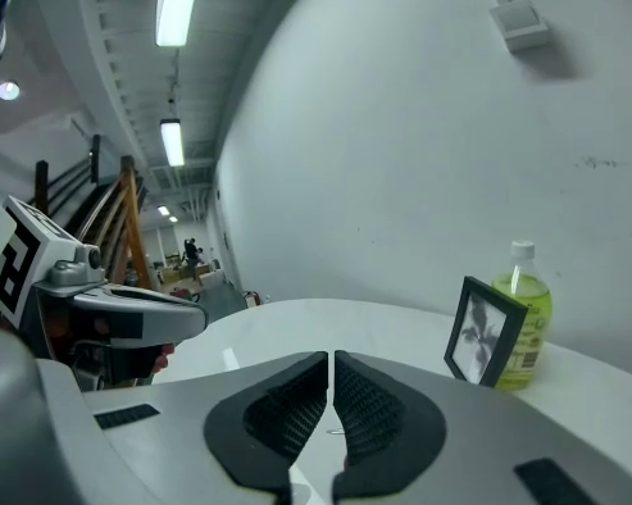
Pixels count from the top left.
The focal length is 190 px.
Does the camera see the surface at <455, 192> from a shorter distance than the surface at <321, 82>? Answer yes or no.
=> yes
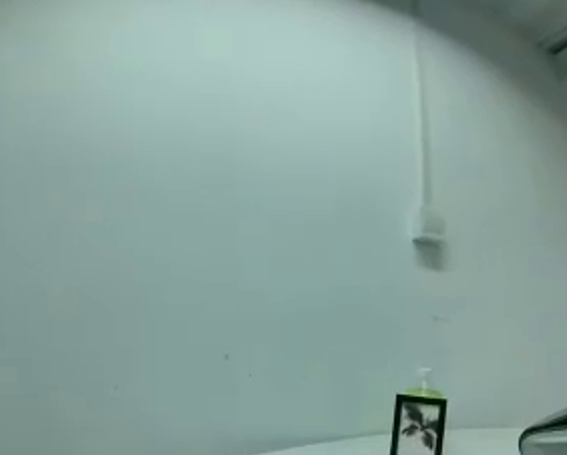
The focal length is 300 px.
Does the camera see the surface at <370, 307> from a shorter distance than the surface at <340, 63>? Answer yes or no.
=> yes
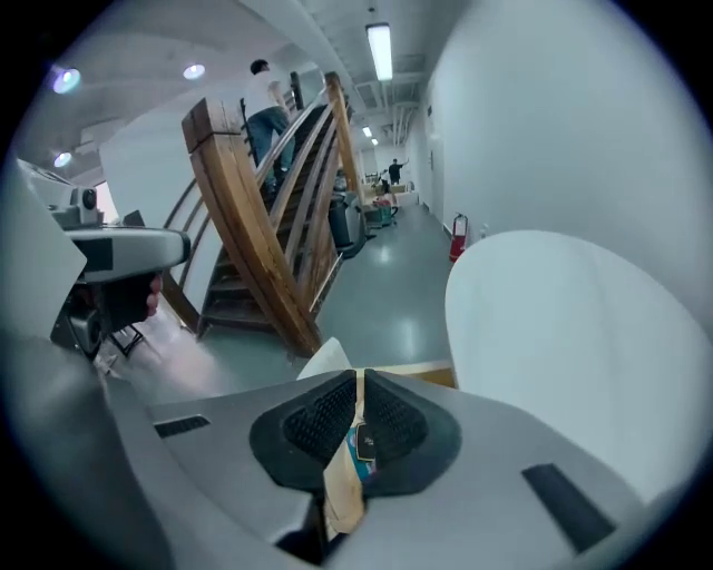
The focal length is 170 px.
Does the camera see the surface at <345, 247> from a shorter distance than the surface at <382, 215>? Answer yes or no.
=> yes
